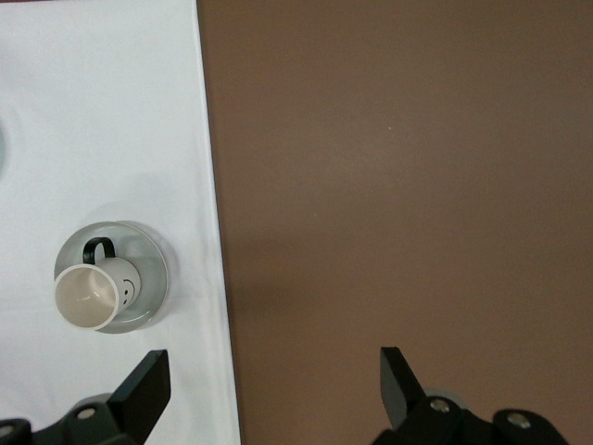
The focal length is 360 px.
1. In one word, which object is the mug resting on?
Saucer
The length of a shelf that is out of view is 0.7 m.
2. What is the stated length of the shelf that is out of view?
The stated length of the shelf is 0.7 m.
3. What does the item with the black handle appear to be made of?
It appears to be made of glazed ceramic.
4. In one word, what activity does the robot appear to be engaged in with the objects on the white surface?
Manipulation
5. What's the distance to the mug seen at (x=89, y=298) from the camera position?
About 22.6 inches.
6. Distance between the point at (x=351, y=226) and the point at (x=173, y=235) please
About 11.3 inches.
